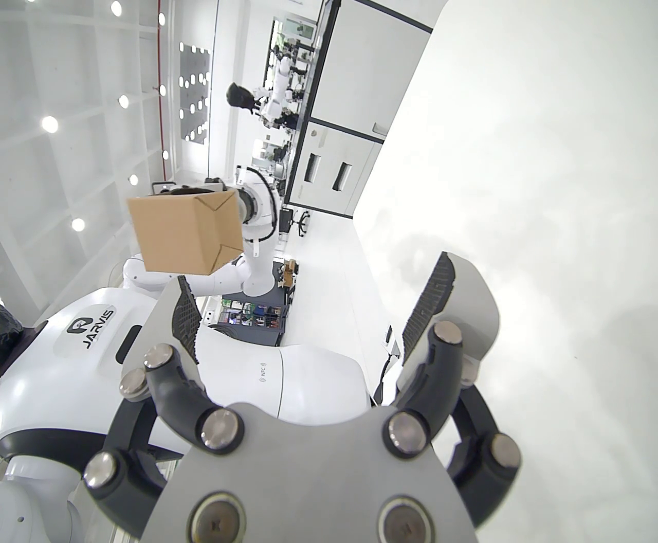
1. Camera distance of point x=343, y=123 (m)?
Roughly 0.874 m.
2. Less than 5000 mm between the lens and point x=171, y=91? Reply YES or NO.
NO.
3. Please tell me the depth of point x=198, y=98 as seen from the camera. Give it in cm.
Roughly 612.3 cm.
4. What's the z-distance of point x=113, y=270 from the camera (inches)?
Roughly 214.0 in.
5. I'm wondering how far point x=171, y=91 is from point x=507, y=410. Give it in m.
Roughly 8.224 m.
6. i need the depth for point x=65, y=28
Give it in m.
Roughly 3.501 m.
